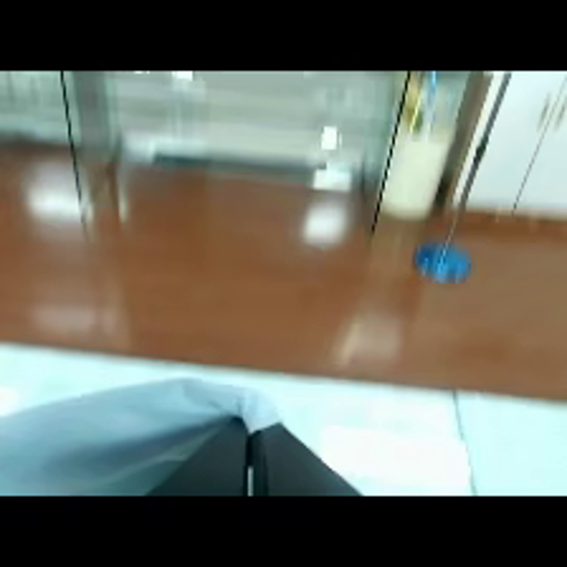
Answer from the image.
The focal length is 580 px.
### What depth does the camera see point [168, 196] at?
Maybe 134 centimetres.

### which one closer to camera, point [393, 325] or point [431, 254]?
Pretty sure it's point [393, 325].

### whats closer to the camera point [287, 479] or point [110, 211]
Going with point [287, 479].

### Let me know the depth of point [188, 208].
Around 130 centimetres.

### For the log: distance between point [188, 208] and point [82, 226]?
My estimate is 24 centimetres.

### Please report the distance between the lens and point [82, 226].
About 122 centimetres from the camera.

